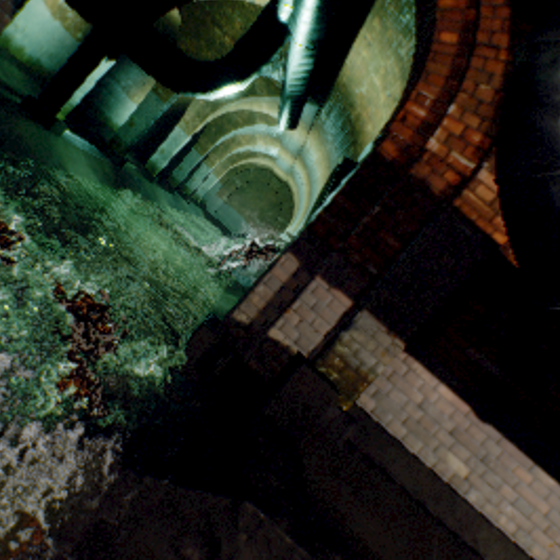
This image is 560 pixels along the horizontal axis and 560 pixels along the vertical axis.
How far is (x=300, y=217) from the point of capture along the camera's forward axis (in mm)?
29395

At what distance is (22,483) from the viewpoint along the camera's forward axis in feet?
9.69

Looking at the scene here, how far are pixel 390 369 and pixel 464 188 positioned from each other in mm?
1482

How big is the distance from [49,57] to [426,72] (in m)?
18.0

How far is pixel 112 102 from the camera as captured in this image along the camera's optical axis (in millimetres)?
28313

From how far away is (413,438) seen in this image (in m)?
5.40

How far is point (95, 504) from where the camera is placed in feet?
9.75

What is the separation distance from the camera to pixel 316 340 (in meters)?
5.22

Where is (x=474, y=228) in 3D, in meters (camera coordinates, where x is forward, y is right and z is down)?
(5.09, 1.40, -0.40)

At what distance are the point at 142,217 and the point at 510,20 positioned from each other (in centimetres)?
1047

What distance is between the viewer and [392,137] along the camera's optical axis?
529cm

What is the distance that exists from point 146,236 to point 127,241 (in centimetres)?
224

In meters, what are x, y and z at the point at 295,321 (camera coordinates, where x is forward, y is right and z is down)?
(5.20, 0.09, 0.29)

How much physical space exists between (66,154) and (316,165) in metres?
13.2

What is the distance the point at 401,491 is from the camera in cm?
519

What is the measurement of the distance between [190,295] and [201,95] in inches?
141

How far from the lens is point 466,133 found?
5129 mm

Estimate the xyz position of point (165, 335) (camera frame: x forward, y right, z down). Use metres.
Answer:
(6.00, -1.05, 0.48)
